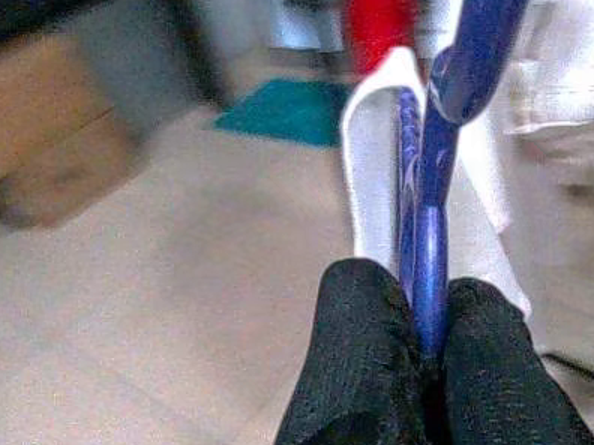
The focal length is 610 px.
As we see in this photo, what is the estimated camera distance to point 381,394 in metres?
0.061

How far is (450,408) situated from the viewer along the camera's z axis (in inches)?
2.61

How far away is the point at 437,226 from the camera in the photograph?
0.085 metres

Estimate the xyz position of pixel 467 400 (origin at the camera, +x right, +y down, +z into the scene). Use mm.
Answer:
(19, 20, 64)

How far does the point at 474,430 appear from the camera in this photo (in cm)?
6.0

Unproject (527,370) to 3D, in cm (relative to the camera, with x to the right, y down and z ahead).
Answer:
(2.7, 1.7, 6.7)

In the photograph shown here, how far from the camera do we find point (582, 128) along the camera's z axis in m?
0.477

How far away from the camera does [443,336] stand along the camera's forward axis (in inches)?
3.10

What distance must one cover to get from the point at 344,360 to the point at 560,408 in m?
0.024

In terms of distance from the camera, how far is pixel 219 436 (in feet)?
3.211

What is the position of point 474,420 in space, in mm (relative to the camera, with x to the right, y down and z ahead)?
(19, 21, 61)

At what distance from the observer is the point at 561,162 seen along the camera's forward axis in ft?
1.771

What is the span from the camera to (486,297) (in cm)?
8.1
